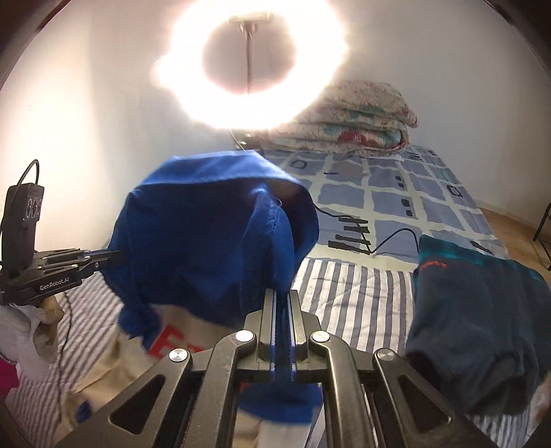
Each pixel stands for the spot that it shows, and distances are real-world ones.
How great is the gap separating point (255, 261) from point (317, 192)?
45.6 cm

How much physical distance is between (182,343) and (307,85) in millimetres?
418

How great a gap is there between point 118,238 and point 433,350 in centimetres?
33.9

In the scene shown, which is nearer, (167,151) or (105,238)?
(105,238)

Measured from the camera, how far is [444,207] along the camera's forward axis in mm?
446

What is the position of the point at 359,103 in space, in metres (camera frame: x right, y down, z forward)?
(0.296, -0.469, 0.598)

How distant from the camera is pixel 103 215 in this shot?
433mm

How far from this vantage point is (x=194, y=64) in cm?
25.5

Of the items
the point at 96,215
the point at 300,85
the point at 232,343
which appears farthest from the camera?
the point at 96,215

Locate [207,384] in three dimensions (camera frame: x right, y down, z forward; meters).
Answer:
(-0.020, 0.043, 0.049)

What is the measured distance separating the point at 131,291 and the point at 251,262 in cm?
19.3

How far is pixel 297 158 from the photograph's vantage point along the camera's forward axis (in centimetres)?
75.3

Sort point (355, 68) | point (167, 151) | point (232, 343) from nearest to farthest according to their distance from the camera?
point (232, 343) < point (167, 151) < point (355, 68)

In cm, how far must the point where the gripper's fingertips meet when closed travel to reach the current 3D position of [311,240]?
4.6

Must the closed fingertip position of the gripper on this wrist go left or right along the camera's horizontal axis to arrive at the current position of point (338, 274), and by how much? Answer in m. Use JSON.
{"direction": "right", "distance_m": 0.095}

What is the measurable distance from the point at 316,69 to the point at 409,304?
0.381 m

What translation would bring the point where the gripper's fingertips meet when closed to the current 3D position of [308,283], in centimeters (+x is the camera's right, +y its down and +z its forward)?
(4.7, 3.1, 17.8)

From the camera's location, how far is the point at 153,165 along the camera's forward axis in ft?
1.806

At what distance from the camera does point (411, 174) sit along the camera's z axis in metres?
0.614

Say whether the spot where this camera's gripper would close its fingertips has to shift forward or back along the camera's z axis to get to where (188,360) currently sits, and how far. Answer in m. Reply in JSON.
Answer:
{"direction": "back", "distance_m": 0.069}

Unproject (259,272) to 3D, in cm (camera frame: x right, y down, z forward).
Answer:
(-0.9, 2.0, 11.6)

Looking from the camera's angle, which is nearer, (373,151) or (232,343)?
(232,343)

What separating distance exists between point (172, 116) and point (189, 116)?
7.3 cm

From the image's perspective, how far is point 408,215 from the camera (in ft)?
1.423

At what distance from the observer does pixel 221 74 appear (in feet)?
0.915

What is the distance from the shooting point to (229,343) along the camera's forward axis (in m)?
0.070
